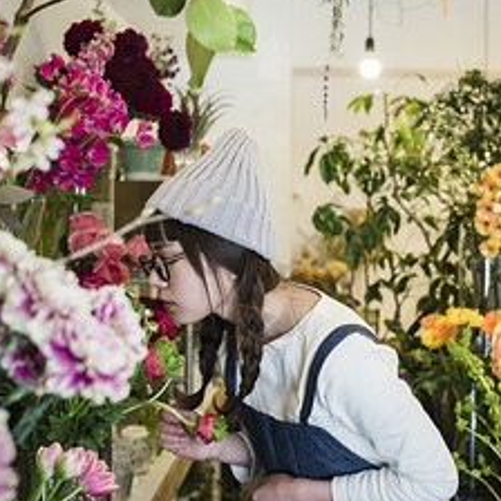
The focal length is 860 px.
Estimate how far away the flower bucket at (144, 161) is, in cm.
232.8
